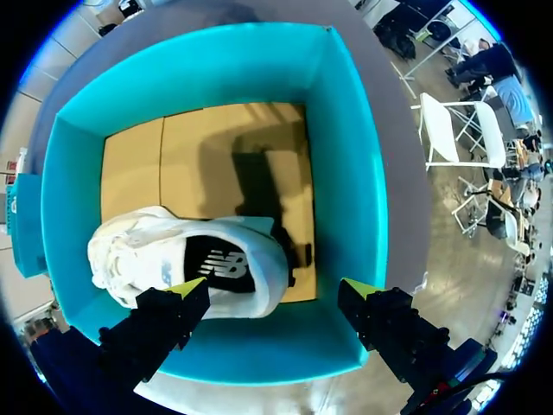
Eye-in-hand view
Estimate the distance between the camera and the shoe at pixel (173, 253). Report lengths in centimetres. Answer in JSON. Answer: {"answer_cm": 12.6}
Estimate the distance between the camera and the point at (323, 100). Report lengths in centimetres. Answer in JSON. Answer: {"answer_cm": 15.8}
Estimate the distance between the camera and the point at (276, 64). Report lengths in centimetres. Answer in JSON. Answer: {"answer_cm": 14.8}
